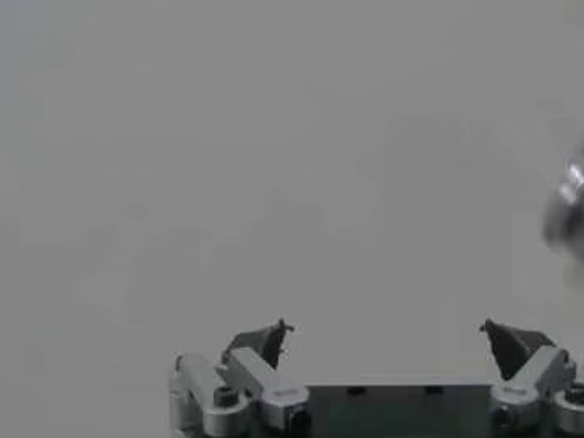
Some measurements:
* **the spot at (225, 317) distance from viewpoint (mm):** 650
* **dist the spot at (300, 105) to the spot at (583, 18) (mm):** 363
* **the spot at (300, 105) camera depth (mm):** 655
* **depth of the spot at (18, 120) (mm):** 707
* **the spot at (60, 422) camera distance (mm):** 672
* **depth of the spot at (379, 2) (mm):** 650
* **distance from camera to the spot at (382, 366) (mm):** 616
